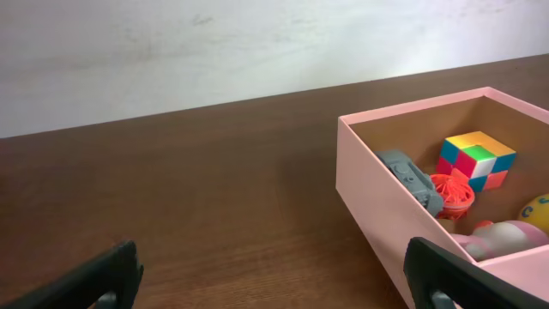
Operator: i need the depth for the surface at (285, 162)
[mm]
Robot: 420 millimetres
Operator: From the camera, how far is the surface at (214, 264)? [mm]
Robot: 291 millimetres
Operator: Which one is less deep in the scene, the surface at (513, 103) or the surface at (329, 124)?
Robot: the surface at (513, 103)
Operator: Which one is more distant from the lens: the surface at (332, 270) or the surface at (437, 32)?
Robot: the surface at (437, 32)
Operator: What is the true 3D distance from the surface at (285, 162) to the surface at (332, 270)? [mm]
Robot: 187 millimetres
